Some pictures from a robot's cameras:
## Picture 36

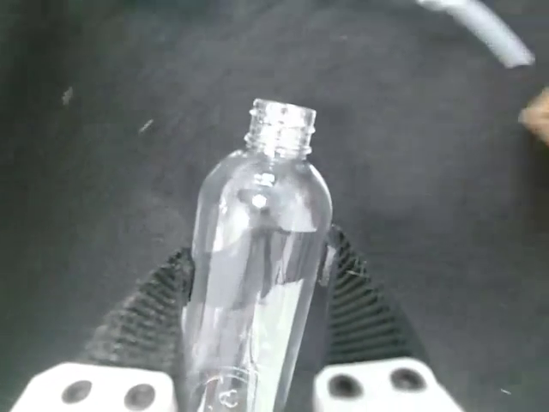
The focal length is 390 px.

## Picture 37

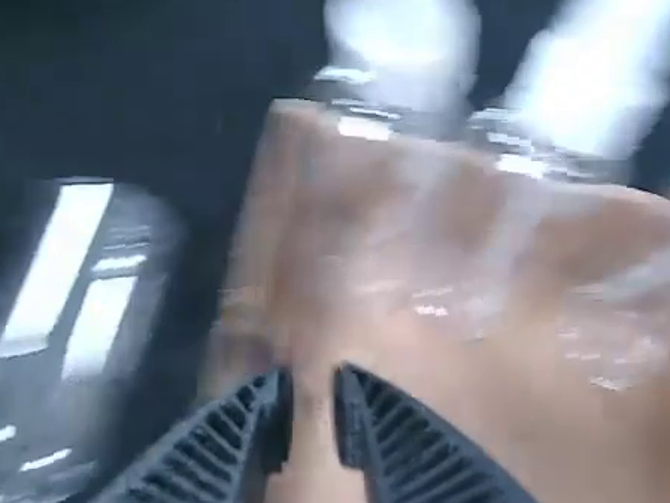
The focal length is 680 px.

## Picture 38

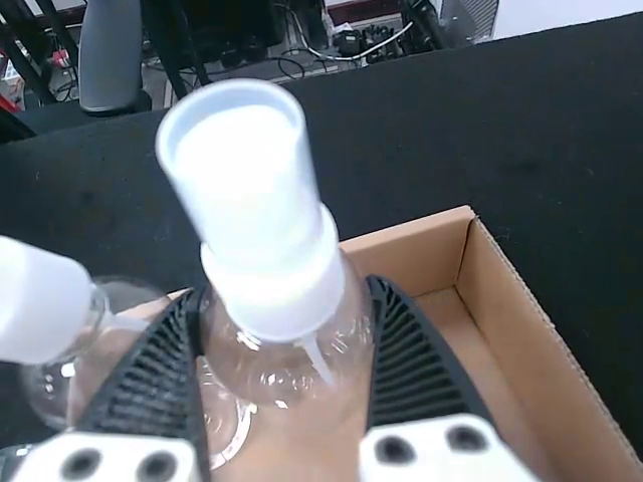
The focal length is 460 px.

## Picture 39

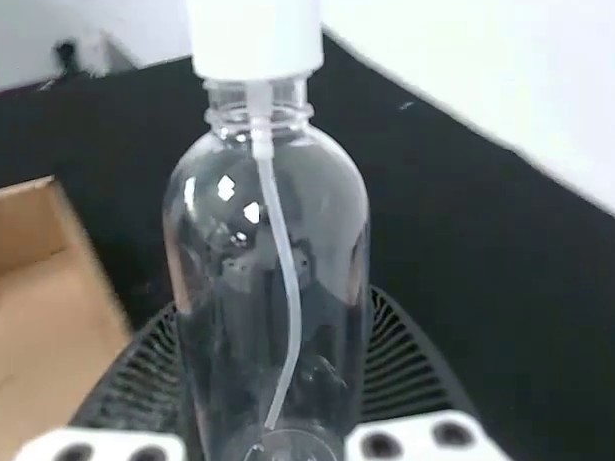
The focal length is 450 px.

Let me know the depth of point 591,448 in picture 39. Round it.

0.22 meters

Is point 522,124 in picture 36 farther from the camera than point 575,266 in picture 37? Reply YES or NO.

NO

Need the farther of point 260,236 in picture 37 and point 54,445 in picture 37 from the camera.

Point 260,236 in picture 37

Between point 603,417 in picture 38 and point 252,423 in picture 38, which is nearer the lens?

Point 603,417 in picture 38

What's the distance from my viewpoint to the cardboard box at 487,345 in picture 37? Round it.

0.23 meters

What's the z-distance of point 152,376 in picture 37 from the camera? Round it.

0.21 meters

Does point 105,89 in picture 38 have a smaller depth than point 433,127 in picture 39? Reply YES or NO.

NO

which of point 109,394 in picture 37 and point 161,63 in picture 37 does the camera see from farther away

Point 161,63 in picture 37

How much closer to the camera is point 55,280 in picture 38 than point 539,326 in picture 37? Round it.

0.15 meters

